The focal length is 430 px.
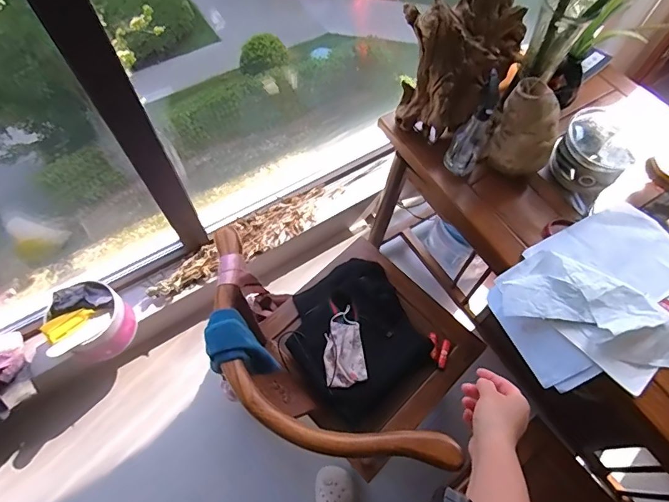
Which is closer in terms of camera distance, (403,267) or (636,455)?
(636,455)

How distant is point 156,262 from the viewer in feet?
4.684

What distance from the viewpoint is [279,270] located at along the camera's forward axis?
5.289 ft

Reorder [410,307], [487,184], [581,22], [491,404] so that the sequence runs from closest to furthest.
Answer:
1. [491,404]
2. [581,22]
3. [487,184]
4. [410,307]

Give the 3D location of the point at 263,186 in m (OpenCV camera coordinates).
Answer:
(-0.261, -0.238, 1.576)

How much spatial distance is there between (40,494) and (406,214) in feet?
4.849

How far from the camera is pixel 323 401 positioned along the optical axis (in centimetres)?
95.8

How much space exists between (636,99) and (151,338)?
163.5cm

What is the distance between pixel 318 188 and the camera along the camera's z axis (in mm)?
1574

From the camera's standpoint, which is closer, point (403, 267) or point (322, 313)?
point (322, 313)

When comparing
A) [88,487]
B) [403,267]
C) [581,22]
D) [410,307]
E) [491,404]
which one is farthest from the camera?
[403,267]

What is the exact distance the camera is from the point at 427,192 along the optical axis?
41.05 inches

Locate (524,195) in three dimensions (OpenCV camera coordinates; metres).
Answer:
(0.436, -0.127, 0.980)

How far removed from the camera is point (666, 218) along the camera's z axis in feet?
3.056

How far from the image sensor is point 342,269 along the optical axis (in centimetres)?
113.6

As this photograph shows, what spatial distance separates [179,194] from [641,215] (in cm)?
119.8

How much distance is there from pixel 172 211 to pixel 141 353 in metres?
0.527

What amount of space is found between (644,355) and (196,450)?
1238 mm

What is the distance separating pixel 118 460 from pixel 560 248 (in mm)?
1375

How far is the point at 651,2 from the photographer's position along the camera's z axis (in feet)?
4.106

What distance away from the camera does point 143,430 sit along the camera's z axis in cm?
136.5

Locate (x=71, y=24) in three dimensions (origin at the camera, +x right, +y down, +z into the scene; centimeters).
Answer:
(-48.5, -41.8, 79.3)

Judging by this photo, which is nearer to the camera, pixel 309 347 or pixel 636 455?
pixel 309 347
